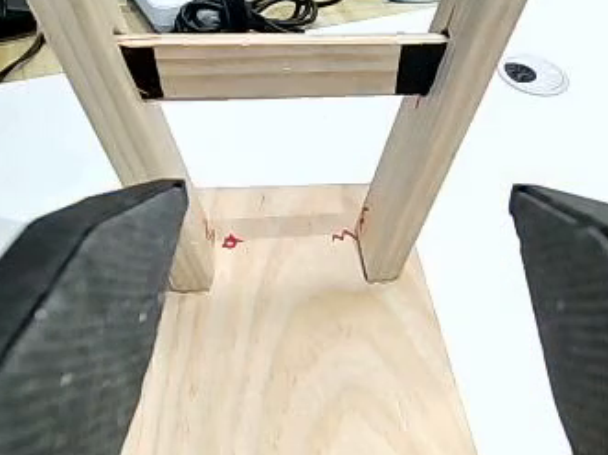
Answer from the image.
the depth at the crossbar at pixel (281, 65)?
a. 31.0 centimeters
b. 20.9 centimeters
b
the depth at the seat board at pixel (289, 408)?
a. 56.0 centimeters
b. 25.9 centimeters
b
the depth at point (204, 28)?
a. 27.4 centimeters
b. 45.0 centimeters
b
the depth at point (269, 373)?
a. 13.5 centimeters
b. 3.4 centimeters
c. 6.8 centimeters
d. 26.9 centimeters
d
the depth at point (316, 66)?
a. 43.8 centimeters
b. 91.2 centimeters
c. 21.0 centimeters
c
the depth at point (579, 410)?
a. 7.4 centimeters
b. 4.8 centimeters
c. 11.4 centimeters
a
